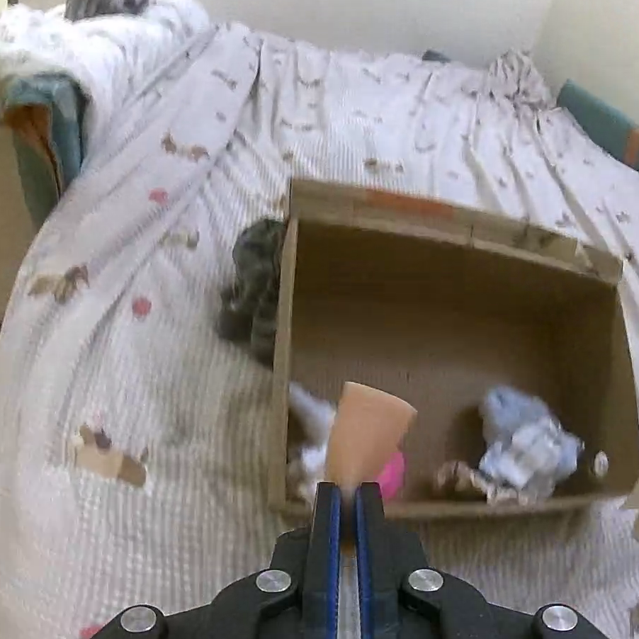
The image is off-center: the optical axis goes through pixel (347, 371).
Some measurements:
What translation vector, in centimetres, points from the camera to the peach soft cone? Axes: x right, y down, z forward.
(0.7, 1.6, 13.2)
